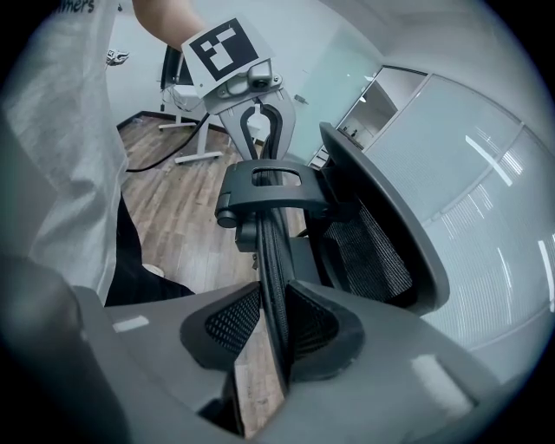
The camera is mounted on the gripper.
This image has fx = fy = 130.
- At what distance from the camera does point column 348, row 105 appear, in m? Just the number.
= 1.746
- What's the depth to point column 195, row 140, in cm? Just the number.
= 162.7
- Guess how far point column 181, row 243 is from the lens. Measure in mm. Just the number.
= 913
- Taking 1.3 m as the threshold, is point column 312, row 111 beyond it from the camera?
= Yes
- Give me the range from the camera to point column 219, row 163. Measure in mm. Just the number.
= 1595
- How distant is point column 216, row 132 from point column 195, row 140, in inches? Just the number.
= 21.3
